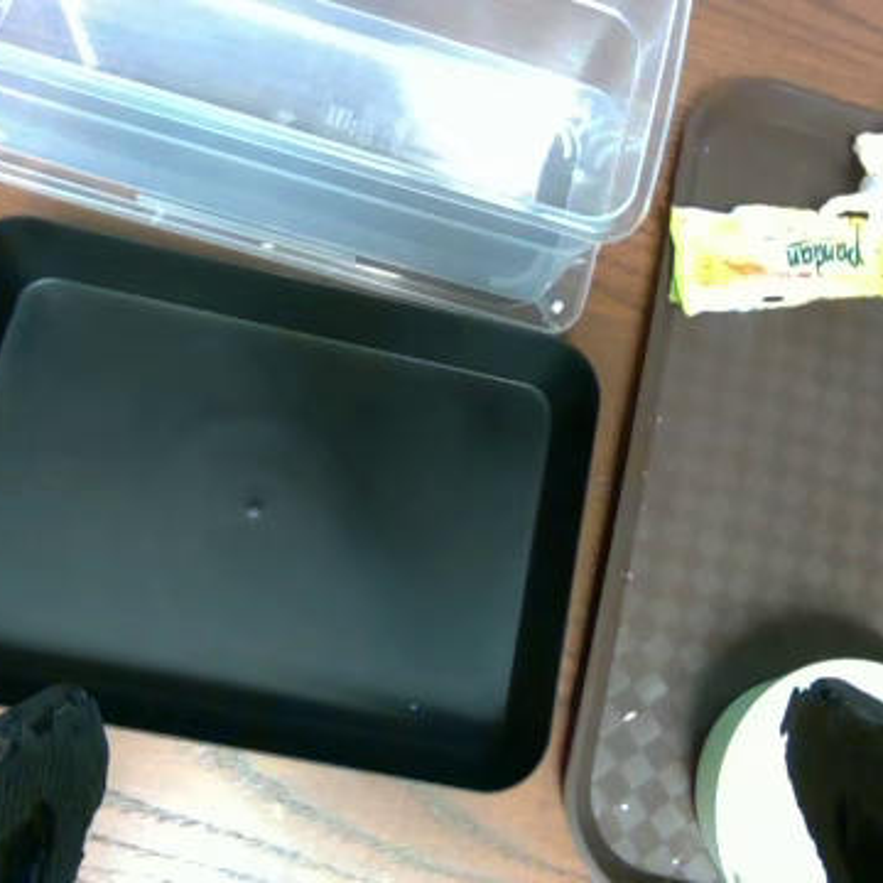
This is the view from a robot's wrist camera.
If the brown serving tray near column 857, row 518 were pushed to the left in the image, would it end up nearer the photo's centre? yes
Once the photo is flipped top to bottom, which side of the frame holds the black tray near column 229, row 486, right or left? left
